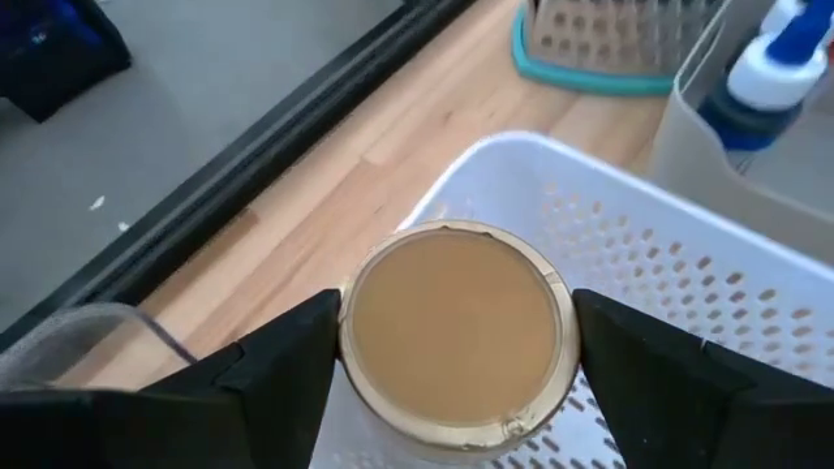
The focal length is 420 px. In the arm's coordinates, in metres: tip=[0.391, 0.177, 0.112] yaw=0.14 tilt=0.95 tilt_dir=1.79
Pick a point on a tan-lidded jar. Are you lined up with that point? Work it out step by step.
Tan-lidded jar: at (459, 332)
Going straight down, the gripper lands at: (459, 311)
Offset right in the picture ≈ 0.000 m
Offset up in the picture ≈ -0.009 m
Picture right, in the arm's axes = (cos(yaw), sin(yaw)) = (cos(0.14), sin(0.14)) = (0.990, 0.140)
Picture up, in the arm's axes = (-sin(yaw), cos(yaw)) = (-0.140, 0.990)
Move = offset right · picture right + offset up · picture up = 0.000 · (0.990, 0.140) + (-0.009) · (-0.140, 0.990) = (0.001, -0.009) m
New position = tip + move = (0.391, 0.177) + (0.001, -0.009) = (0.392, 0.168) m
Distance to move = √(0.001² + (-0.009)²) = 0.009 m
Lined up (within 0.02 m)? 0.009 < 0.02, so yes
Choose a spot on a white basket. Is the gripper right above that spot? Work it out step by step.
White basket: at (635, 245)
Going straight down, the gripper lands at: (459, 311)
Offset right in the picture ≈ 0.073 m
Offset up in the picture ≈ 0.049 m
Picture right, in the arm's axes = (cos(yaw), sin(yaw)) = (cos(0.14), sin(0.14)) = (0.990, 0.140)
Picture up, in the arm's axes = (-sin(yaw), cos(yaw)) = (-0.140, 0.990)
Move = offset right · picture right + offset up · picture up = 0.073 · (0.990, 0.140) + 0.049 · (-0.140, 0.990) = (0.065, 0.059) m
New position = tip + move = (0.391, 0.177) + (0.065, 0.059) = (0.456, 0.236) m
Distance to move = √(0.065² + 0.059²) = 0.088 m
Lined up (within 0.02 m)? 0.088 ≥ 0.02, so no
